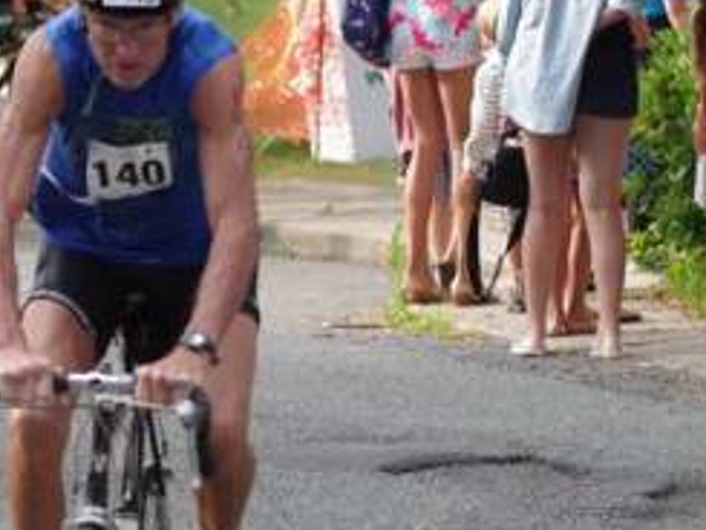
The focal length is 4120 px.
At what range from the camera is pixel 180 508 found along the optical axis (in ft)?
35.8

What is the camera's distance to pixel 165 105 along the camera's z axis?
24.1 feet

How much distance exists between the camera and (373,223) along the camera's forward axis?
64.5 feet

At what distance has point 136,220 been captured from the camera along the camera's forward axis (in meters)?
7.49

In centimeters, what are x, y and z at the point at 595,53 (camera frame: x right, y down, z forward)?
(80, -70, 1376)

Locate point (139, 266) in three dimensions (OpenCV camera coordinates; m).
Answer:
(-0.39, 0.00, 7.55)

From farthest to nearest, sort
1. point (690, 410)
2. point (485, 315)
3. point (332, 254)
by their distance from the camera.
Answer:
point (332, 254)
point (485, 315)
point (690, 410)

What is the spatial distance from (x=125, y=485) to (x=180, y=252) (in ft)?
1.96

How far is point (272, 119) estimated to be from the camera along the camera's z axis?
2412 cm

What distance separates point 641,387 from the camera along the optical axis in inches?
532

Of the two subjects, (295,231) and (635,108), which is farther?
(295,231)

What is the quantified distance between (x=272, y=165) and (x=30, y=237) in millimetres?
2873

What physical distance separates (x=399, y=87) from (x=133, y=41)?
876 centimetres

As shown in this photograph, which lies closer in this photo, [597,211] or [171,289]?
[171,289]

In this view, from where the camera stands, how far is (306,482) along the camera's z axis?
11480 millimetres

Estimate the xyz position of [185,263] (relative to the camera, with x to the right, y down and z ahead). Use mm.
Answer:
(-306, -3, 7556)

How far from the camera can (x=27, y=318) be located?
7.50 metres

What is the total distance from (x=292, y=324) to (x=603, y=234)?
2.22m

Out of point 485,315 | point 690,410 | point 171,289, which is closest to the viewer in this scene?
point 171,289

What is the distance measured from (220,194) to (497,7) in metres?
7.55

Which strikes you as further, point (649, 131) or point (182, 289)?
point (649, 131)

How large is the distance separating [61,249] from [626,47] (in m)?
6.44

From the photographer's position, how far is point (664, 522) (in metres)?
10.7
